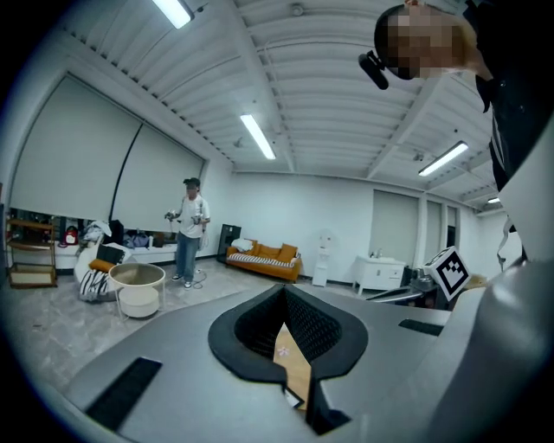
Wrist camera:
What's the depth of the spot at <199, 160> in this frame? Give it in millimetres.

2826

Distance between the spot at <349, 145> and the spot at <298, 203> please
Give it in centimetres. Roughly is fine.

177

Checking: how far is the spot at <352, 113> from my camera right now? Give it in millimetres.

1412

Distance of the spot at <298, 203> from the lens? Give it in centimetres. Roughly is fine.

332

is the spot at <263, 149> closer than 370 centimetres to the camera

Yep

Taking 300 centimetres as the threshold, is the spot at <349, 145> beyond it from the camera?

Nope

